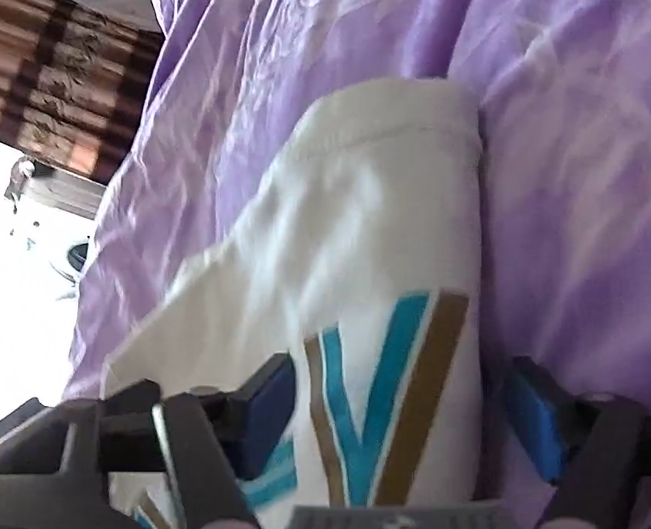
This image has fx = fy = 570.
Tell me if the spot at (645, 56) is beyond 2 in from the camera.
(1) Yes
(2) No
1
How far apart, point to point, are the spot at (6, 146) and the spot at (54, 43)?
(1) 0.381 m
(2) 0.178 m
1
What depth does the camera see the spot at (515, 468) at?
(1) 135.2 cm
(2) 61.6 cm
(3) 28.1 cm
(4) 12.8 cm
4
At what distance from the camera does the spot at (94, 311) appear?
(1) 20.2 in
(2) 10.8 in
1
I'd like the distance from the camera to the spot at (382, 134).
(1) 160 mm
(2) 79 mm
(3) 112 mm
1
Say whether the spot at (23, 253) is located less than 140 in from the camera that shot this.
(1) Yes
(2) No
1
